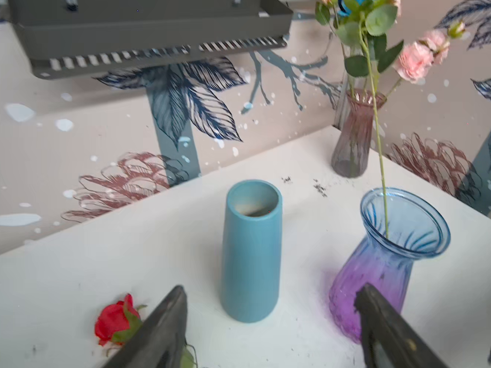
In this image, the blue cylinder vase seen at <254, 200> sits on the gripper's left.
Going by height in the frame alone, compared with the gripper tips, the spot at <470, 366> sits lower.
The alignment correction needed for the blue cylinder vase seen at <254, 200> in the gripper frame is 2.0 centimetres left and 12.7 centimetres down.
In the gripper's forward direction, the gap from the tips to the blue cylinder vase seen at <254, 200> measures 22.6 centimetres.
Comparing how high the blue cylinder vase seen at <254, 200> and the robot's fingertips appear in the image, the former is higher.
